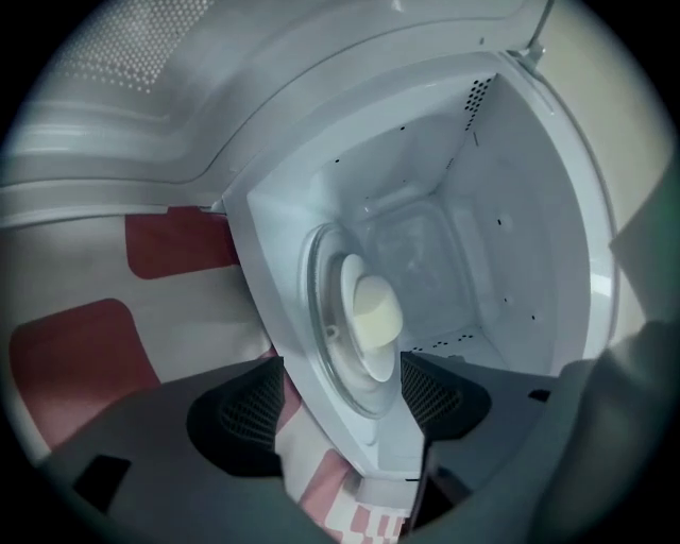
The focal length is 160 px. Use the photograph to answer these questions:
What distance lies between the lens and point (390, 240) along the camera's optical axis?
314mm

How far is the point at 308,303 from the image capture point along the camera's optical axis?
113mm

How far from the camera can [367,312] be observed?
0.15 m

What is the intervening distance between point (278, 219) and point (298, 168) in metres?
0.04

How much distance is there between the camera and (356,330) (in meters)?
0.14

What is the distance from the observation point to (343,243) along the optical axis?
207 mm

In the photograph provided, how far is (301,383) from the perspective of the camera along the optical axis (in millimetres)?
103

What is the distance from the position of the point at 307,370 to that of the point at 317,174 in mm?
144

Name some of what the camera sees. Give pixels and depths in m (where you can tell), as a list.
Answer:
- pale round bun (377, 309): 0.150 m
- white plate (359, 341): 0.138 m
- glass turntable (318, 329)

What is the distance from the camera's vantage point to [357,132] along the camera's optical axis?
0.08m

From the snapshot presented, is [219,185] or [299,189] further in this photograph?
[299,189]

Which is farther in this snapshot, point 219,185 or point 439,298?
point 439,298

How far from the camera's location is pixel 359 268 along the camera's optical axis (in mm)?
203

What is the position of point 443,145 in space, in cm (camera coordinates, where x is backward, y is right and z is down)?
(-11.5, 9.9, -12.7)

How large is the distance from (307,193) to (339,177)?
4.4 centimetres

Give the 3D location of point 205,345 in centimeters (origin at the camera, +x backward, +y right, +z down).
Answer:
(-7.9, -8.7, 4.5)

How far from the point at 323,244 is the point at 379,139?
10.8 cm

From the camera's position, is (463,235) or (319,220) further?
(463,235)
